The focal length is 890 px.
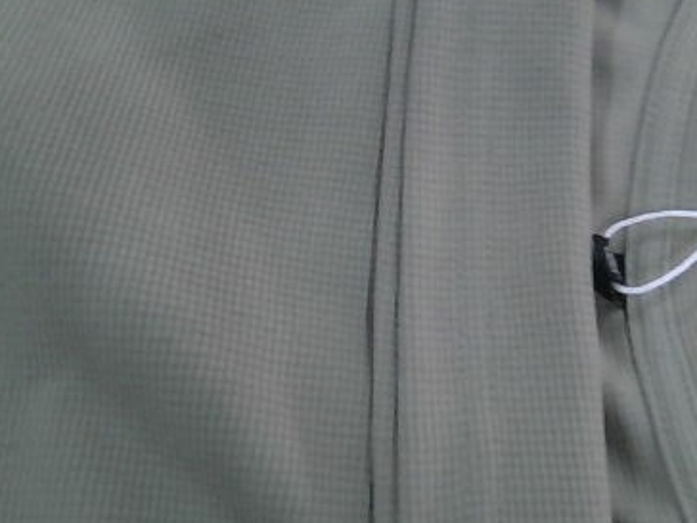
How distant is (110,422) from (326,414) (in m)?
0.047

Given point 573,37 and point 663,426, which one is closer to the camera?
point 663,426

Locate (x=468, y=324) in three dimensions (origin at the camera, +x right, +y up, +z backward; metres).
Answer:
(0.028, -0.015, -0.207)

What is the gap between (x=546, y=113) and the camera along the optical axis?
22.6cm

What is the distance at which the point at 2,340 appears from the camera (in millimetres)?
205

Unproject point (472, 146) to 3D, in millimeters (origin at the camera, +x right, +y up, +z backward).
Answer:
(31, 29, -224)

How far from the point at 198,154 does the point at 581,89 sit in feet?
0.322

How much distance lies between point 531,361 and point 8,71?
142 millimetres

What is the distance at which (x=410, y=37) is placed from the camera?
0.771 feet

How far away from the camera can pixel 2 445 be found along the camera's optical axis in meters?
0.198

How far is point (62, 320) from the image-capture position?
0.670ft

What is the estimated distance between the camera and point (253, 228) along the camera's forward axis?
0.216 meters

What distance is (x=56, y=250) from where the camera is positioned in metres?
0.207

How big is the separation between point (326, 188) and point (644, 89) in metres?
0.089

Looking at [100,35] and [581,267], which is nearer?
[581,267]

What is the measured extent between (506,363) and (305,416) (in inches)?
1.90

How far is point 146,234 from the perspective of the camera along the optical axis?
20.8cm

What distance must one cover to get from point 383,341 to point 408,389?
13 mm

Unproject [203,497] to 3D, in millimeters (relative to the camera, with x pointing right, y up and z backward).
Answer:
(-31, -51, -194)

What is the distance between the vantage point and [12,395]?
201 millimetres
